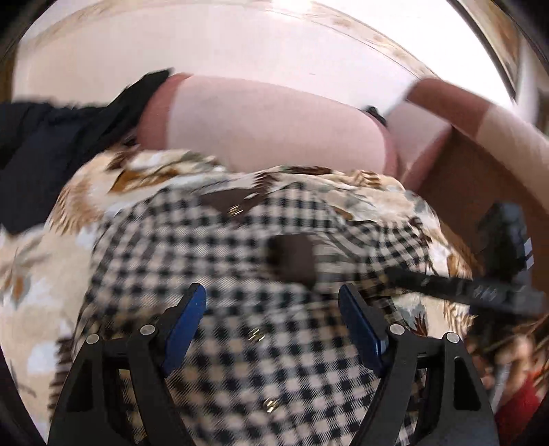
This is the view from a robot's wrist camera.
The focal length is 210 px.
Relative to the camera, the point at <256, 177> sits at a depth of 49.9cm.
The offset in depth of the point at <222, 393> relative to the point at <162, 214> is -12.9cm.
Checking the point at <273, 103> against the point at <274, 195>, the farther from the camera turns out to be the point at <273, 103>.
